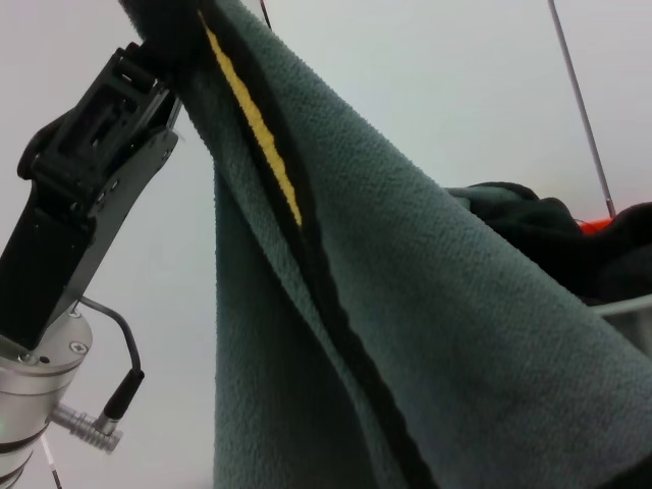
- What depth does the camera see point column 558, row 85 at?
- 59.1 centimetres.
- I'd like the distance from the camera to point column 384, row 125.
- 66.5 centimetres.
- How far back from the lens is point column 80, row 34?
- 69.4 centimetres.
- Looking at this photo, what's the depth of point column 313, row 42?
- 68.5 centimetres.
